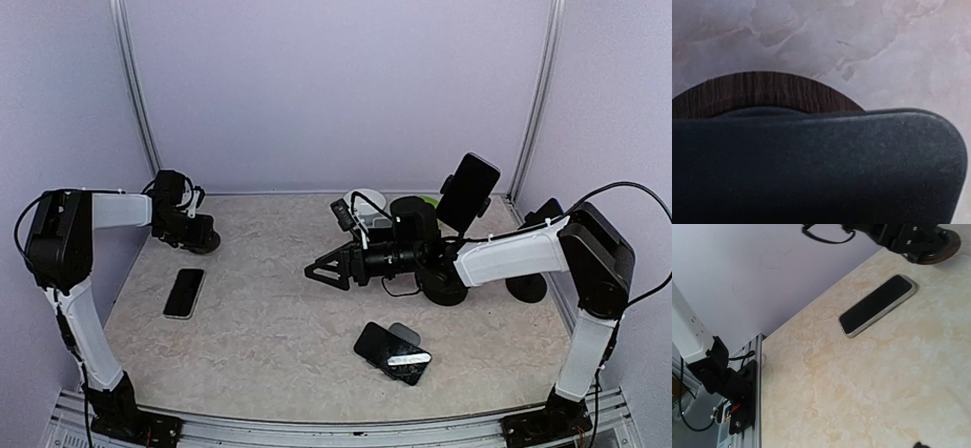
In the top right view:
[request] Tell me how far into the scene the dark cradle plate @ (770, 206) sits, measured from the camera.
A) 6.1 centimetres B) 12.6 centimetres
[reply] A
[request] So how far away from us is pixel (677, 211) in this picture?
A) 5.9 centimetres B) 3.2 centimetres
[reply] A
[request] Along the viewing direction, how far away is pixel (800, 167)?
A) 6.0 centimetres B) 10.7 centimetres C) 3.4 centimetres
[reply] A
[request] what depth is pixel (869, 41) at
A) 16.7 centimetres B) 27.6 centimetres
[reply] A
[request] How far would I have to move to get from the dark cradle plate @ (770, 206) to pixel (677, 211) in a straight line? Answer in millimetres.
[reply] 15 millimetres
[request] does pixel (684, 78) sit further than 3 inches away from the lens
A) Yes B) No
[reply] A
